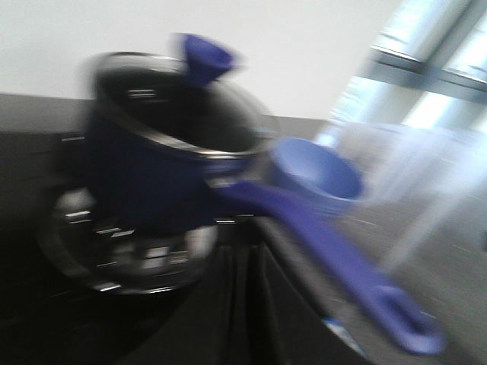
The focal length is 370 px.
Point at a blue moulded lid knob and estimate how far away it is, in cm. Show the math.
Pixel: (208, 61)
Edge pixels: (186, 61), (232, 58)
Size in pixels = √((232 − 186)² + (61 − 58)²) = 46 px
True size ≈ 3.9 cm
Distance from the camera = focal length × true size ÷ size in pixels = 370 × 3.9 ÷ 46 = 31.4 cm
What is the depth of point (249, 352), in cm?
9.4
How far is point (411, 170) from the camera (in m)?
0.824
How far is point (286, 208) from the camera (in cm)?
24.6
